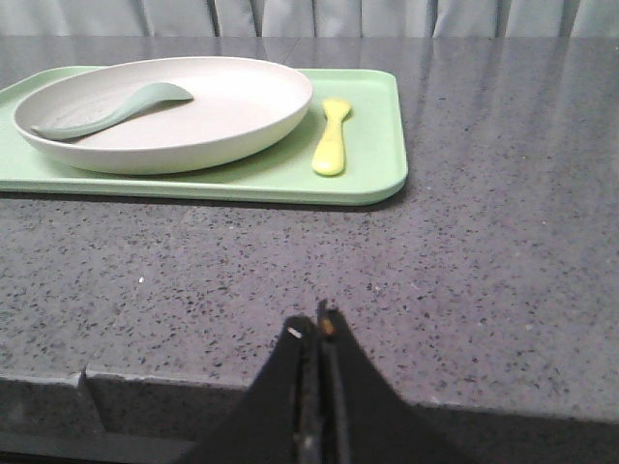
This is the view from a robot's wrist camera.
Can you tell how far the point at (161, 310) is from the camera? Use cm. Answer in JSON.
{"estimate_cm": 21.5}
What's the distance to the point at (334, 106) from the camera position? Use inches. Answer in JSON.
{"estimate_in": 16.6}
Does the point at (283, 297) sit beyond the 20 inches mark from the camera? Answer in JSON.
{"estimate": false}
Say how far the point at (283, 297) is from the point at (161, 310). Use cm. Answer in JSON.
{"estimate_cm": 5.6}
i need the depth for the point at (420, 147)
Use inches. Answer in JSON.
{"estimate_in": 14.3}
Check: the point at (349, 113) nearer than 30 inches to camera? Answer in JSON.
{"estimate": true}
